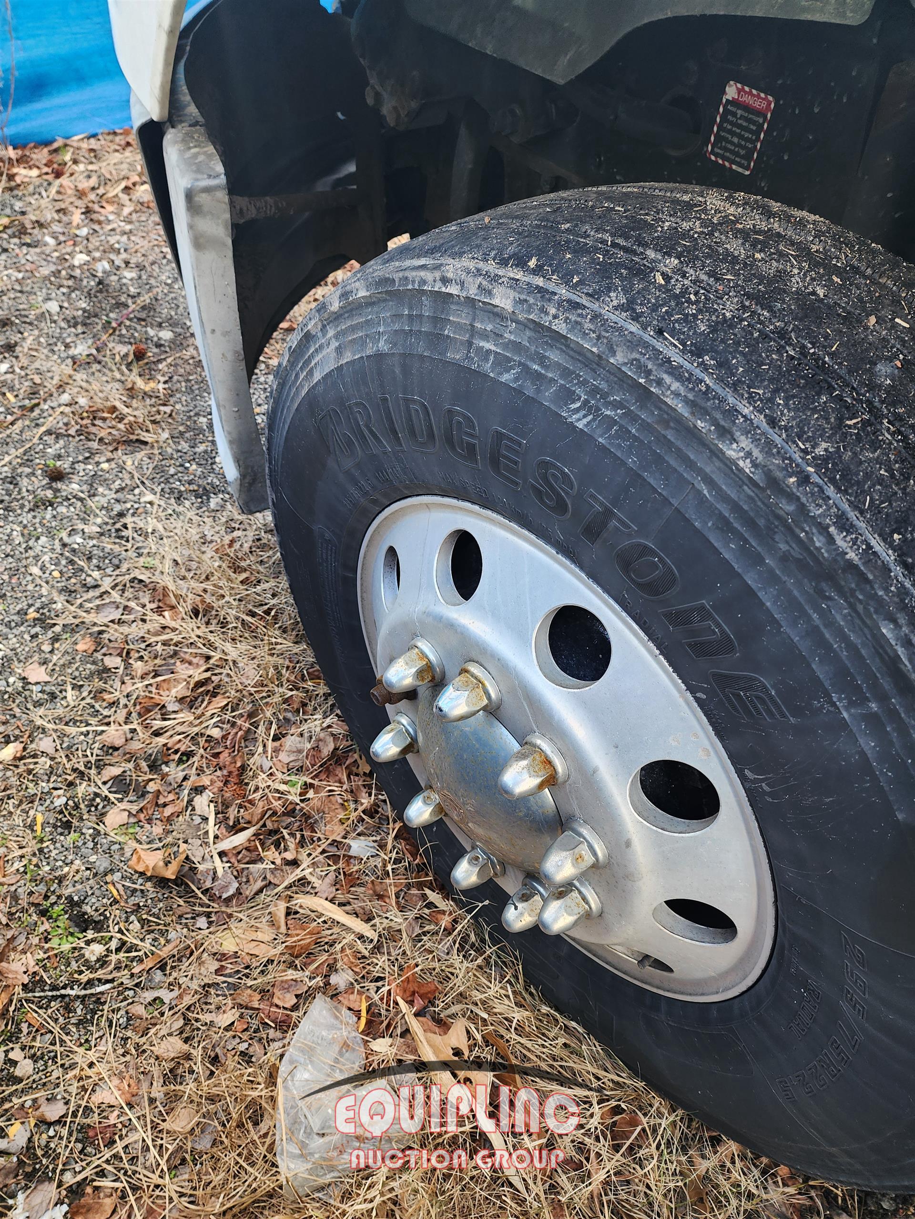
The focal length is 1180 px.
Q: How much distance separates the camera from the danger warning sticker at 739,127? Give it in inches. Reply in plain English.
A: Relative to the camera, the danger warning sticker at 739,127 sits at a depth of 48.3 in.
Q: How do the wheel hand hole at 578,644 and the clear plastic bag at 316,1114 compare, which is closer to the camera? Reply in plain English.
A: In the depth comparison of the wheel hand hole at 578,644 and the clear plastic bag at 316,1114, the closer one is the wheel hand hole.
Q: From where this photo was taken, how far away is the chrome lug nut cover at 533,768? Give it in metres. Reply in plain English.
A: The depth of the chrome lug nut cover at 533,768 is 1.073 m.
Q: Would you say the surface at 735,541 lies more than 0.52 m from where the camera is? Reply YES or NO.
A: YES.
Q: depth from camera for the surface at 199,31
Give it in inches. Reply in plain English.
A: Relative to the camera, the surface at 199,31 sits at a depth of 58.2 in.
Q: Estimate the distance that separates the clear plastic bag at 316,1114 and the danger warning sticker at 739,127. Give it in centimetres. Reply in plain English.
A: The straight-line distance between the clear plastic bag at 316,1114 and the danger warning sticker at 739,127 is 115.0 cm.
